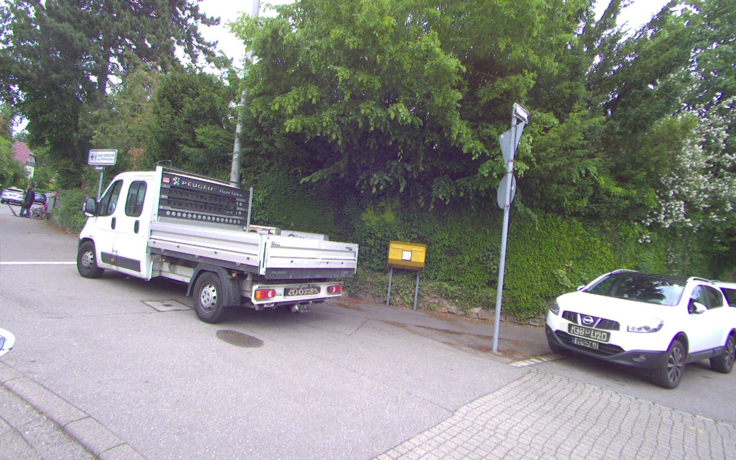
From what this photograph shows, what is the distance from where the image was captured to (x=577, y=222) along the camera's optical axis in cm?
901

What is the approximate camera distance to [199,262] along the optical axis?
18.3ft

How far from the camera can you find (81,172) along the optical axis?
16.8 meters

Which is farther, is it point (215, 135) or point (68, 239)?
point (68, 239)

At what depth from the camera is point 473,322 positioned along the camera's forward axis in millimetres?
8592

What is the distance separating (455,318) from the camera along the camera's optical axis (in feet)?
29.3

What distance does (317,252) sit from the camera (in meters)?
5.60

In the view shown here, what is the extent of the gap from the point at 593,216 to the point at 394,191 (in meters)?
5.04

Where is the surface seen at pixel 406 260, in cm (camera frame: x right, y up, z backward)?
(84, -44, -863)

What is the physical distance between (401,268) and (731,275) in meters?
16.9

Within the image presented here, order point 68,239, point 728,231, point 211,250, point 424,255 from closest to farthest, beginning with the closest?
point 211,250 → point 424,255 → point 728,231 → point 68,239

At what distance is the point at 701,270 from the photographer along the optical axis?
11661 millimetres

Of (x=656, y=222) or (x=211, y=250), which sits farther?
(x=656, y=222)

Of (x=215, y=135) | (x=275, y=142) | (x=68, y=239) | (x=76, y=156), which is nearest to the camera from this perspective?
(x=275, y=142)

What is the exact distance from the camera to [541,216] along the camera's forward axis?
8894 millimetres

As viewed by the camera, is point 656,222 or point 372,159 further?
point 656,222

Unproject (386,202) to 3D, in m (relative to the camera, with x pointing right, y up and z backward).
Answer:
(0.39, 0.87, -8.98)

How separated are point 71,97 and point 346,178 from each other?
15395 mm

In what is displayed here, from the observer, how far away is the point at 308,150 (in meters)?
8.92

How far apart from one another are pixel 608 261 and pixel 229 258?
28.9ft

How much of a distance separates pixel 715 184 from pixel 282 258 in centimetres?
1227

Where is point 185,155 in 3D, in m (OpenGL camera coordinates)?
(-5.26, 2.35, -10.83)

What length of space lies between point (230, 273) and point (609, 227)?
29.0 feet
